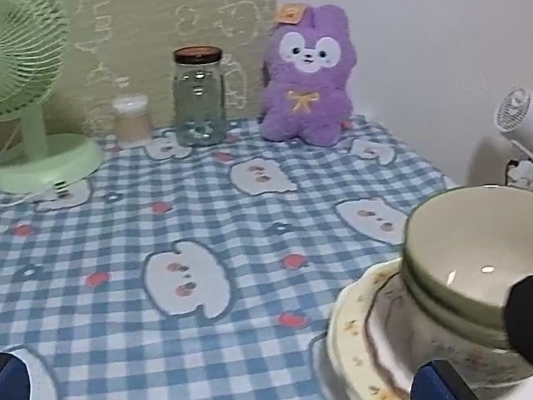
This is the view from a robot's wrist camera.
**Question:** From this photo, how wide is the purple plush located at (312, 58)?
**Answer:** 12.2 cm

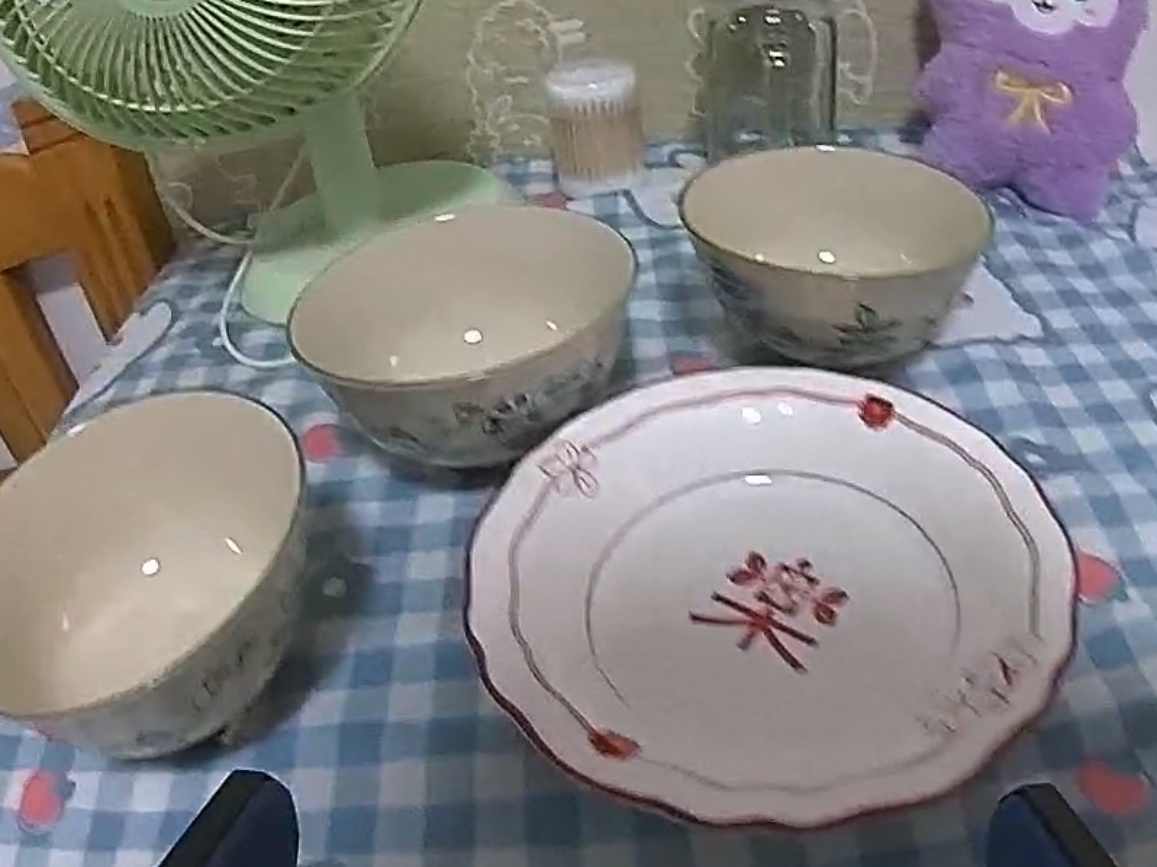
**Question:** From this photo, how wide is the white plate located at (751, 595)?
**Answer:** 17.3 cm

